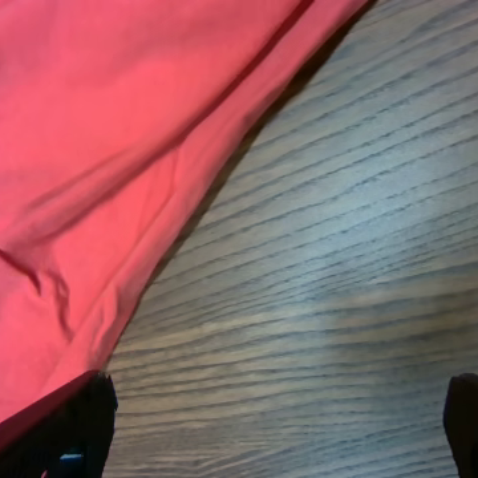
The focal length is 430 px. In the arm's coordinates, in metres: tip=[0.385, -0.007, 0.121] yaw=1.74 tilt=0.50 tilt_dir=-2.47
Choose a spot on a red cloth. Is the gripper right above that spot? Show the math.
Red cloth: pixel (57, 112)
Spot straight below the gripper: (344, 306)
Offset right in the picture ~ -0.173 m
Offset up in the picture ~ 0.110 m
Picture right, in the arm's axes = (cos(yaw), sin(yaw)) = (cos(1.74), sin(1.74)) = (-0.168, 0.986)
Picture up, in the arm's axes = (-sin(yaw), cos(yaw)) = (-0.986, -0.168)
Move = offset right * picture right + offset up * picture up = -0.173 * (-0.168, 0.986) + 0.110 * (-0.986, -0.168) = (-0.079, -0.189) m
New position = tip + move = (0.385, -0.007) + (-0.079, -0.189) = (0.306, -0.196) m
Length of the move = sqrt((-0.079)**2 + (-0.189)**2) = 0.205 m
Lined up (within 0.02 m)? 0.205 >= 0.02, so no
